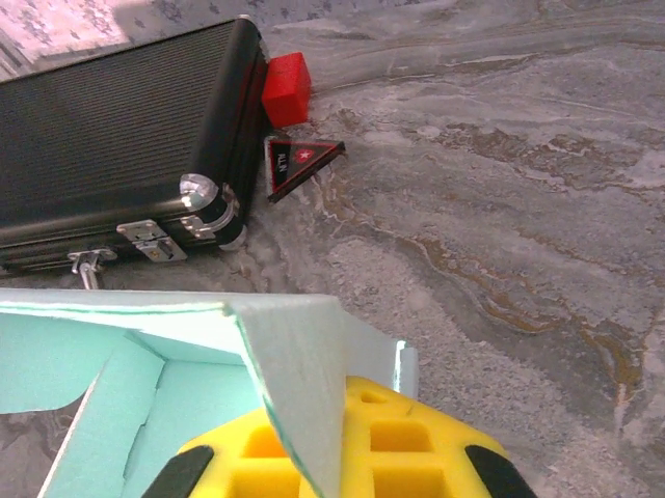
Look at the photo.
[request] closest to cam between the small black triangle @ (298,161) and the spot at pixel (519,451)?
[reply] The spot at pixel (519,451) is closer.
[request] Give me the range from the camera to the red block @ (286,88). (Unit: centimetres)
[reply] I'd estimate 32.1 cm.
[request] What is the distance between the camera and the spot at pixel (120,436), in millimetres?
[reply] It's about 180 mm away.
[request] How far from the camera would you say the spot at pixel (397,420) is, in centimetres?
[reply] Approximately 7.1 cm.
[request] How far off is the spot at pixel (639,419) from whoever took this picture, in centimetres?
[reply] That's 16.6 cm.
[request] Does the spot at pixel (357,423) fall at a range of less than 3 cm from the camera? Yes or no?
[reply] no
